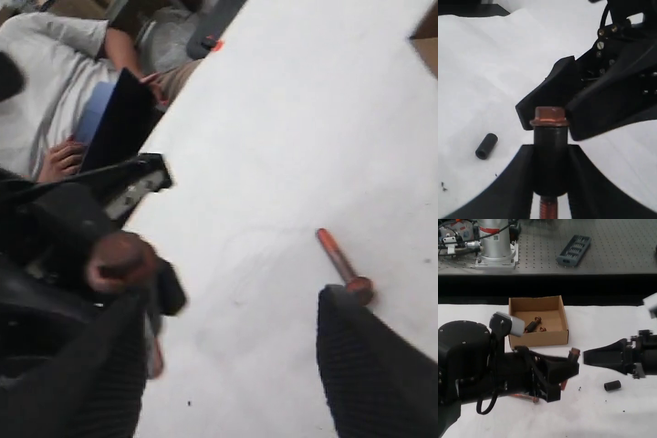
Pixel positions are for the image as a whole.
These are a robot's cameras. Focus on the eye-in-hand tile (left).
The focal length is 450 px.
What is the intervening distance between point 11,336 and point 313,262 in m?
0.226

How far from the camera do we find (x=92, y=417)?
0.070 metres

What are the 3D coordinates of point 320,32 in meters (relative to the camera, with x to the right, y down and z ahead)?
(0.111, -0.203, 0.479)

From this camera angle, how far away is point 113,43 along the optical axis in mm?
1109

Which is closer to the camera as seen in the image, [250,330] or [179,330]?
[250,330]

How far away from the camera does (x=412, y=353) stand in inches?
3.29

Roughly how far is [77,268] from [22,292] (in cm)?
1.9

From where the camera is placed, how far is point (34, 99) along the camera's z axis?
1.040 meters

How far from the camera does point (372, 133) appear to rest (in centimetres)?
34.6

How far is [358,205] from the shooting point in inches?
12.61

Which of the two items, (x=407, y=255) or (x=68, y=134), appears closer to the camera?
(x=407, y=255)

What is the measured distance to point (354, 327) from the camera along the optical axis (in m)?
0.093

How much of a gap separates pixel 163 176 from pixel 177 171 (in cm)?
38.9

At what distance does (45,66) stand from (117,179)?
1.014 m

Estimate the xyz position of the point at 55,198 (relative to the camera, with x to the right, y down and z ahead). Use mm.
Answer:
(-52, -7, 146)

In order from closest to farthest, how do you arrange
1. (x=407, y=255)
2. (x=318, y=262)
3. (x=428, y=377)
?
(x=428, y=377) → (x=407, y=255) → (x=318, y=262)

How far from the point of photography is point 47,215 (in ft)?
0.464
